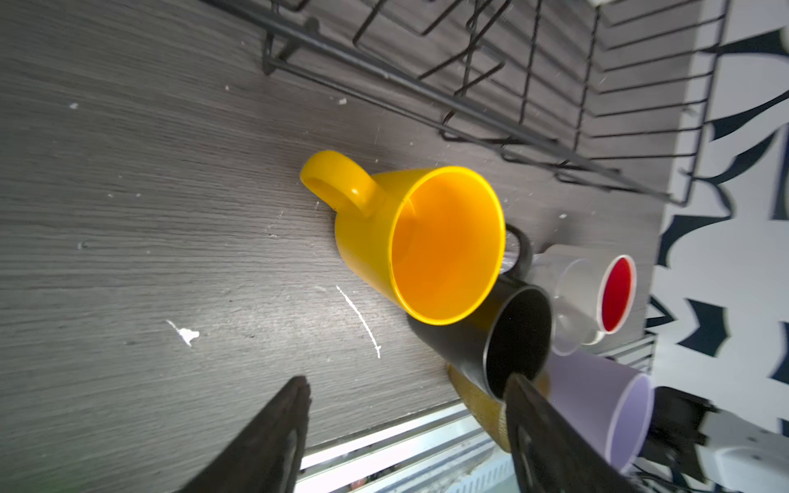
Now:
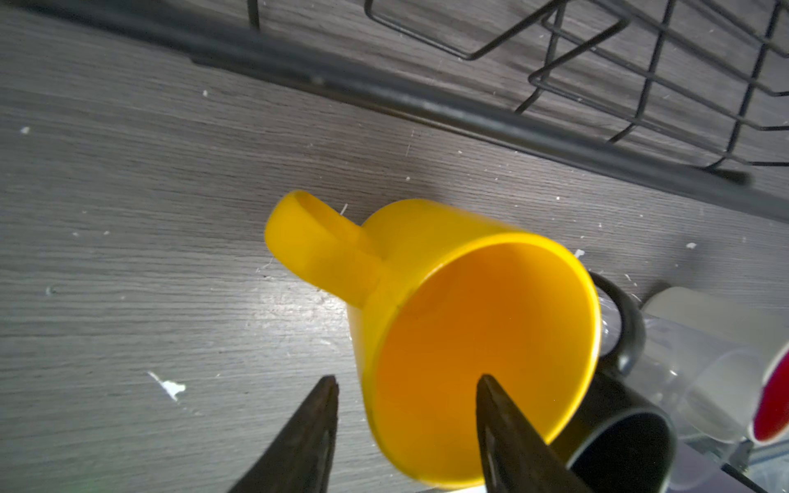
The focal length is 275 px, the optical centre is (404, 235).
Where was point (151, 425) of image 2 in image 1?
[165, 371]
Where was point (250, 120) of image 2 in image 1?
[261, 110]
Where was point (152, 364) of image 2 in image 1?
[171, 313]
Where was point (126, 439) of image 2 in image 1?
[141, 386]
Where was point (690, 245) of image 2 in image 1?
[562, 216]
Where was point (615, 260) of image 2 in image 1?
[517, 225]
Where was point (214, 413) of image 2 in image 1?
[223, 357]
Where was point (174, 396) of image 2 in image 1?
[189, 342]
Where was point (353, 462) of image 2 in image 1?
[340, 396]
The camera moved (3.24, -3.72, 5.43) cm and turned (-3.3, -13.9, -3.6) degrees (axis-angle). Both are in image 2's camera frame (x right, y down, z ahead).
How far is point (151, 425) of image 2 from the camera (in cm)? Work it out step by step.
Match in image 1: (165, 371)
Lens distortion: small, but non-square pixels can throw off triangulation
Depth by eye ≈ 15.0 cm
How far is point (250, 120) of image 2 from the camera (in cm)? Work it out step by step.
Match in image 1: (261, 110)
Lens distortion: small
With the camera's turn undone = (261, 110) rotated by (3.3, 13.9, 3.6) degrees = (343, 96)
Parallax in x = 343 - 250 = 93 px
Pixels from centre = 343 - 404 = -61 px
Depth = (focal length * move right - pixels from centre * move ahead) / parallax = (275 * 3.24 - (-61) * 5.43) / 93 = (891 - (-331.23)) / 93 = 1222.23 / 93 = 13.1 cm
